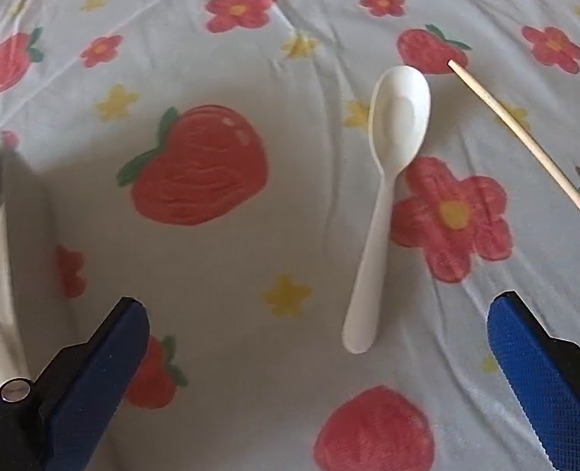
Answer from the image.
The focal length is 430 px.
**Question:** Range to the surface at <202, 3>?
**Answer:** Approximately 29.5 cm

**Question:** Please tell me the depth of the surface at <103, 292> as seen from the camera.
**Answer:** Approximately 20.1 cm

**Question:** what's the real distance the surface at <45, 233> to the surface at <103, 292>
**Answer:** Approximately 4.6 cm

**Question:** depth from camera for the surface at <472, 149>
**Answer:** Approximately 22.3 cm

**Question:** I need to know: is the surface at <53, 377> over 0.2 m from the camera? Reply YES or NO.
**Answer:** NO

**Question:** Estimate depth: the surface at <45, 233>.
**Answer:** Approximately 20.2 cm

